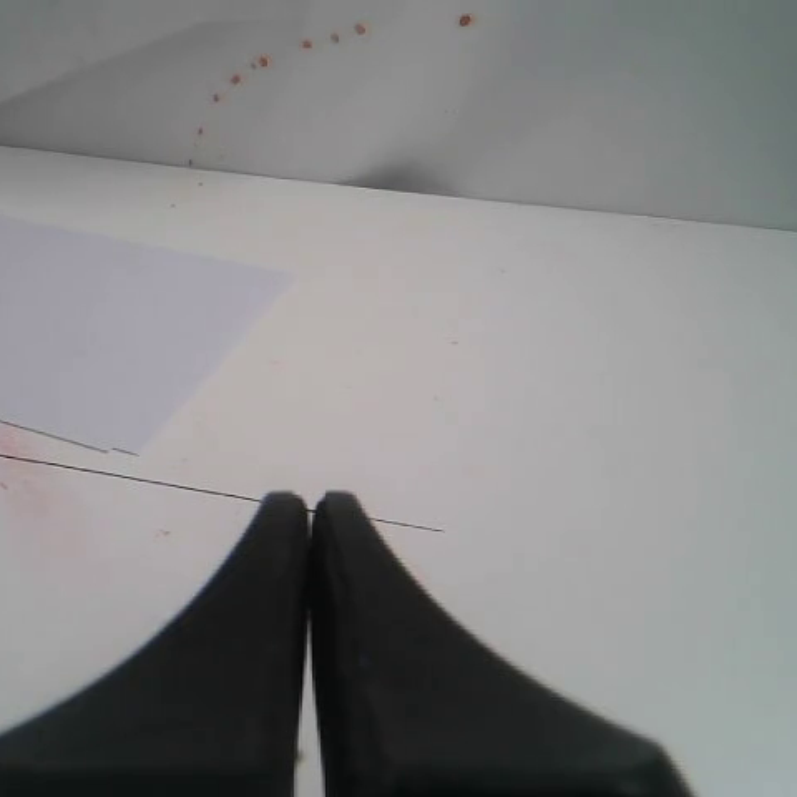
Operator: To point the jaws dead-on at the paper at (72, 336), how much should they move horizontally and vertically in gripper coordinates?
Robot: Left by 13.3 cm, then down by 8.2 cm
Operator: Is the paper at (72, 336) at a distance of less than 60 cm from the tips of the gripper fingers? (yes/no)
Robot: Yes
